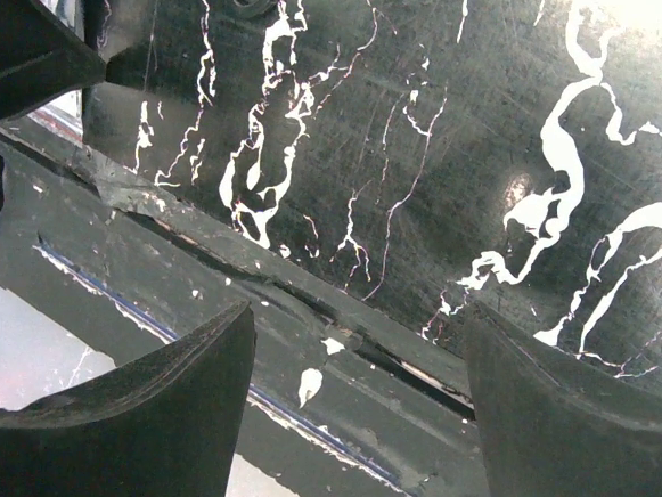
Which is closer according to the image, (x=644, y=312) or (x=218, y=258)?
(x=644, y=312)

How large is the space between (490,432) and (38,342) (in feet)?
1.342

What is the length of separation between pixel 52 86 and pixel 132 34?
0.163 ft

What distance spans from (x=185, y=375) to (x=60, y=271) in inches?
12.84

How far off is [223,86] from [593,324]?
0.680 feet

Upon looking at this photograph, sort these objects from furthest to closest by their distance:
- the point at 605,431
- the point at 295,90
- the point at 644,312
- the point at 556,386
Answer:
the point at 295,90
the point at 644,312
the point at 556,386
the point at 605,431

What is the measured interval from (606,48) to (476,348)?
12.2 centimetres

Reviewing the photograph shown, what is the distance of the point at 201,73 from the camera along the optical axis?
0.852 ft

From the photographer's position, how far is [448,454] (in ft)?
0.837

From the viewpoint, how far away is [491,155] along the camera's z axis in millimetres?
200

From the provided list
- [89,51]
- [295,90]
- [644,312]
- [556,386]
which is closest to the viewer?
[556,386]

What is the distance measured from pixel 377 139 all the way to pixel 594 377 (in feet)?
0.514

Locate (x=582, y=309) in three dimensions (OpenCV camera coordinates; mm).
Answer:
(105, 25, 199)

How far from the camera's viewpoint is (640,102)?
169 mm

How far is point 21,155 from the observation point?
14.29 inches

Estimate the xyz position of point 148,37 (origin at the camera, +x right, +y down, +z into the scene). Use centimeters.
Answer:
(-9.7, -11.3, 27.0)

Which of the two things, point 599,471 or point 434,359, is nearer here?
point 599,471

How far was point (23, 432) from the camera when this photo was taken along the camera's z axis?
0.051 meters

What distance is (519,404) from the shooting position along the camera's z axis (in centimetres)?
9.3

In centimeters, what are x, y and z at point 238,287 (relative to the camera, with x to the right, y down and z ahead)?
(-5.4, 2.3, 29.5)

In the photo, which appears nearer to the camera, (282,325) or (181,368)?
(181,368)

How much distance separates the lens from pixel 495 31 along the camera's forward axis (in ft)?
0.610

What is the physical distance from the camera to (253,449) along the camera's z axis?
1.060ft
